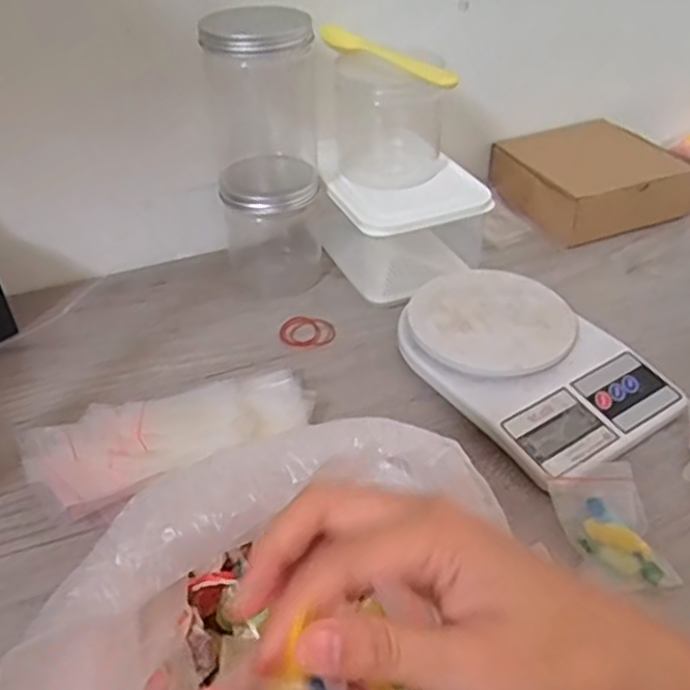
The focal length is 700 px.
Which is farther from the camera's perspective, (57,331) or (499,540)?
(57,331)

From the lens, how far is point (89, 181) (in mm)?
658

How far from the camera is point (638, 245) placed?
0.721 meters

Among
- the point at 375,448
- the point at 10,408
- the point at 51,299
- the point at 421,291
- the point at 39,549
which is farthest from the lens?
the point at 51,299

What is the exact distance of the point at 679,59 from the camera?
1.169m

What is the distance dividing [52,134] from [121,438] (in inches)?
12.36

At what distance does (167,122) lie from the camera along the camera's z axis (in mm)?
652

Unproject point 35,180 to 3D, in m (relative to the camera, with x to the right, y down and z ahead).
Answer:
(-0.282, -0.150, 0.636)

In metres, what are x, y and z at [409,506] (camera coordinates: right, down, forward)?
(0.022, 0.054, 0.232)

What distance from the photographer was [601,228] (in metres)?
0.716

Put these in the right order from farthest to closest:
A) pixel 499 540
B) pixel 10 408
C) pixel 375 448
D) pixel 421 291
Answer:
1. pixel 421 291
2. pixel 10 408
3. pixel 375 448
4. pixel 499 540

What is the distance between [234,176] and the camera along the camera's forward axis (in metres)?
0.616

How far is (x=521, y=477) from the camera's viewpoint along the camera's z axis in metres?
0.483

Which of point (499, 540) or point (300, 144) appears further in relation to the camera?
point (300, 144)

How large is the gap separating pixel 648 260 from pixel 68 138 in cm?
57.3

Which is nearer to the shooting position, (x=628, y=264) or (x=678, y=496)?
(x=678, y=496)

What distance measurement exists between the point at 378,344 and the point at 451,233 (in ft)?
0.561

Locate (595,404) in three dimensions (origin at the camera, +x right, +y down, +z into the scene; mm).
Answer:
(185, 44, 515)

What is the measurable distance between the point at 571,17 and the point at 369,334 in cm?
98.5

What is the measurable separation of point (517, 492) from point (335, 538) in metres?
0.276

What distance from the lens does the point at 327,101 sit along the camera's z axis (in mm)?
612

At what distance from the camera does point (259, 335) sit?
62.0cm

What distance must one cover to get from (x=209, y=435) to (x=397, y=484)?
8.81 inches
